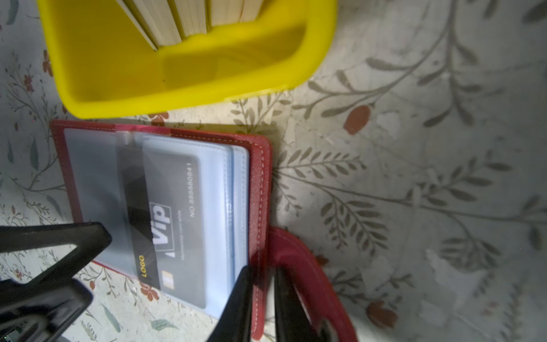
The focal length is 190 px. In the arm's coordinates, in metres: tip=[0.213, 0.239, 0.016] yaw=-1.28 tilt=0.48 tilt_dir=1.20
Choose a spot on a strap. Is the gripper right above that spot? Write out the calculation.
Strap: pixel (305, 266)
Where the gripper would land: (262, 275)
Offset right in the image ≈ 0.021 m
Offset up in the image ≈ 0.011 m
Image right, in the arm's axes = (cos(yaw), sin(yaw)) = (cos(-1.28), sin(-1.28)) = (0.287, -0.958)
Image up, in the arm's axes = (-sin(yaw), cos(yaw)) = (0.958, 0.287)
Move = offset right × image right + offset up × image up = 0.021 × (0.287, -0.958) + 0.011 × (0.958, 0.287) = (0.017, -0.017) m
New position = tip + move = (0.213, 0.239) + (0.017, -0.017) = (0.230, 0.222) m
Length of the move = √(0.017² + (-0.017)²) = 0.024 m
Lined up (within 0.02 m)? 0.024 ≥ 0.02, so no
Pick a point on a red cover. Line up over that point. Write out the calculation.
Red cover: pixel (260, 183)
Where the gripper would land: (262, 275)
Offset right in the image ≈ 0.000 m
Offset up in the image ≈ 0.045 m
Image right, in the arm's axes = (cos(yaw), sin(yaw)) = (cos(-1.28), sin(-1.28)) = (0.287, -0.958)
Image up, in the arm's axes = (-sin(yaw), cos(yaw)) = (0.958, 0.287)
Move = offset right × image right + offset up × image up = 0.000 × (0.287, -0.958) + 0.045 × (0.958, 0.287) = (0.043, 0.013) m
New position = tip + move = (0.213, 0.239) + (0.043, 0.013) = (0.256, 0.252) m
Length of the move = √(0.043² + 0.013²) = 0.045 m
Lined up already (within 0.02 m)? 0.045 ≥ 0.02, so no
